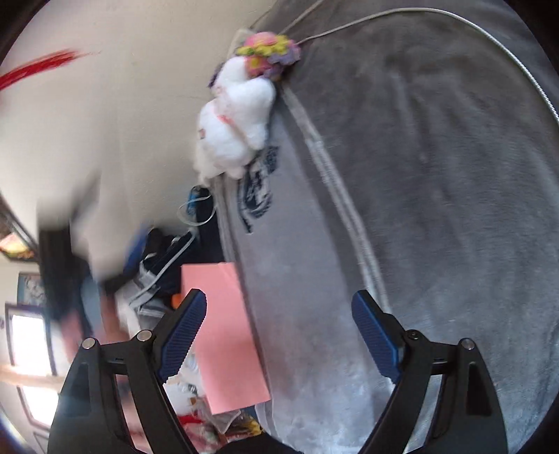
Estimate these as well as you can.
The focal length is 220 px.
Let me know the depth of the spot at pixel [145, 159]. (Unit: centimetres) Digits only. 66.3
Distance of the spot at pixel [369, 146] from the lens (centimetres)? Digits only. 16.3
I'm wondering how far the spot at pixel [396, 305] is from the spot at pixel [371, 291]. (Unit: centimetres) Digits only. 2.8
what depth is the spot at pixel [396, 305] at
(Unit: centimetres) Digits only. 14.4
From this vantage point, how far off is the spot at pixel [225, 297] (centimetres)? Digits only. 45.4
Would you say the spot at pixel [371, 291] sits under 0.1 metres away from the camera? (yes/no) No.
